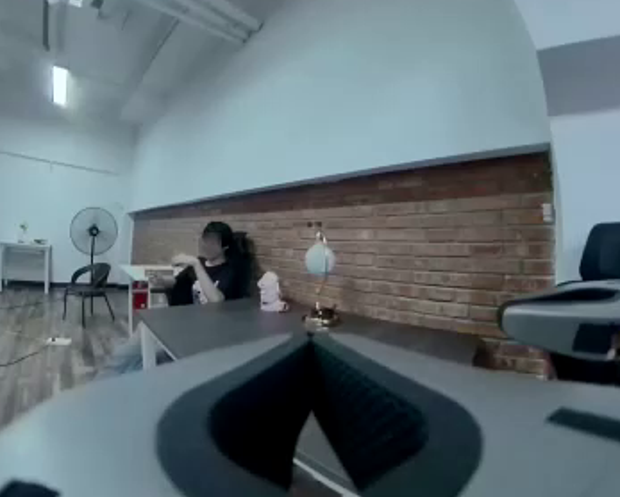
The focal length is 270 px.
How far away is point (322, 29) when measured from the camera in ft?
4.12

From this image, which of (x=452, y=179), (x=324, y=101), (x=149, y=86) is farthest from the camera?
(x=149, y=86)

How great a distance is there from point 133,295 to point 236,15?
302.4cm

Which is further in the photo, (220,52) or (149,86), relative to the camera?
(149,86)

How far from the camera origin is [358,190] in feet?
4.22

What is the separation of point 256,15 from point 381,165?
194.0cm

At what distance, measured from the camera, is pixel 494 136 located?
75.4 centimetres

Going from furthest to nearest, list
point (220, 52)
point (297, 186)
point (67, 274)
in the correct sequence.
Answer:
point (67, 274) > point (220, 52) > point (297, 186)

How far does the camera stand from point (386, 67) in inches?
39.53

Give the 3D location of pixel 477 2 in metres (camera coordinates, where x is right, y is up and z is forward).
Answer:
(0.691, 0.958, 0.699)

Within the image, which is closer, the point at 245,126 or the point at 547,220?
the point at 547,220

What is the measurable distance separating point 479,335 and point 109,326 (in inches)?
132.12

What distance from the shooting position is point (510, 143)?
72.0cm

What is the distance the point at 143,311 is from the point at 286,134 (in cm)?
118.4

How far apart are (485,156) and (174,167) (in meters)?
2.84

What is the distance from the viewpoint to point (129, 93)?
3.11m

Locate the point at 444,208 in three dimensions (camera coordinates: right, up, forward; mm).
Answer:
(541, 150, 1011)

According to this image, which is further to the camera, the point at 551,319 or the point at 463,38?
the point at 463,38

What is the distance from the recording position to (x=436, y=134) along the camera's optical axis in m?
0.89

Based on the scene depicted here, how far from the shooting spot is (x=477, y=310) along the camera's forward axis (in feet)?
3.04

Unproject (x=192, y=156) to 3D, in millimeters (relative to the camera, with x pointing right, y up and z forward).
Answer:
(-1132, 851, 2334)

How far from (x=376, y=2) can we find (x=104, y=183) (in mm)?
4672

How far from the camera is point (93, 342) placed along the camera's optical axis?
2127 millimetres
